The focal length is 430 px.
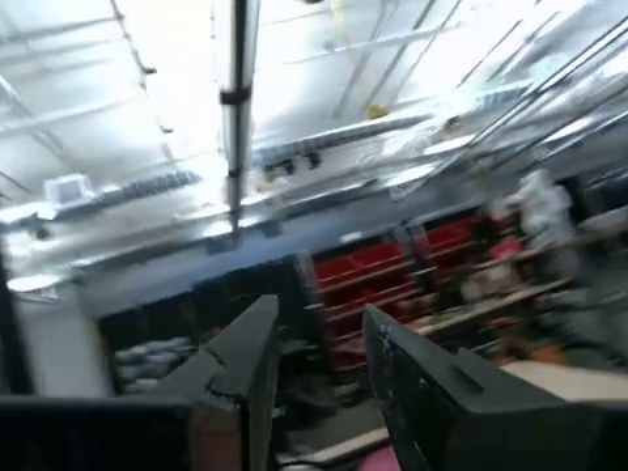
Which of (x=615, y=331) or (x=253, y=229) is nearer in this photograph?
(x=615, y=331)

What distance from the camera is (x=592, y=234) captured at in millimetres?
3428

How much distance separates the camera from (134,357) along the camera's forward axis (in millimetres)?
2543

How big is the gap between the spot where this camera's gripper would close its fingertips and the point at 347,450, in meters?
0.795

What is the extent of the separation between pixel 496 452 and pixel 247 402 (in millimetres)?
33

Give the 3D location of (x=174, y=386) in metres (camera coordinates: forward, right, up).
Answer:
(0.059, -0.020, -0.022)

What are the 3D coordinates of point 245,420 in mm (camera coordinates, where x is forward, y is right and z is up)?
(61, -10, -27)

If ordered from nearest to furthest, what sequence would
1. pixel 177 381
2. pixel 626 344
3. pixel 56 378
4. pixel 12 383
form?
pixel 177 381 → pixel 12 383 → pixel 626 344 → pixel 56 378

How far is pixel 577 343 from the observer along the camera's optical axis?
3201 mm

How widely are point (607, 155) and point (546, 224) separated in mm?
2251

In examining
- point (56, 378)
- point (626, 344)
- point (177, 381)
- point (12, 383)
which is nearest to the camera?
point (177, 381)

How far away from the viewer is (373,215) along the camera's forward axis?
201.54 inches

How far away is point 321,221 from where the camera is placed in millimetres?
5054

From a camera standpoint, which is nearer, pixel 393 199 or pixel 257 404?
pixel 257 404

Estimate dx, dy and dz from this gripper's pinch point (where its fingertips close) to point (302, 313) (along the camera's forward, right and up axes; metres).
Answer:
(3.805, -0.116, -0.704)

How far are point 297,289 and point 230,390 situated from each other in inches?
155.09

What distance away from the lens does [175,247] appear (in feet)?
15.710

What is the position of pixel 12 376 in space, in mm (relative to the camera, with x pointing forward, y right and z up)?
(619, -480, -224)

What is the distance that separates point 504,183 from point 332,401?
5214mm

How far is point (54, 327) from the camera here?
439.9 cm

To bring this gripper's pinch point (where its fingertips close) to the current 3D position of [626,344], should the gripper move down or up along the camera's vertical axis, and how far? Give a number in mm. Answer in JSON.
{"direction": "down", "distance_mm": 807}

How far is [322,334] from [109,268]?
2624mm

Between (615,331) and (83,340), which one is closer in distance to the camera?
(615,331)

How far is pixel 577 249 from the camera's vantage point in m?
3.448

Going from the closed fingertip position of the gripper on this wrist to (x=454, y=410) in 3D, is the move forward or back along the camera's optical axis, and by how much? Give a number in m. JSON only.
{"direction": "back", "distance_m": 0.049}

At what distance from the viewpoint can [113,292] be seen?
15.022ft

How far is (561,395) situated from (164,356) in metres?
2.618
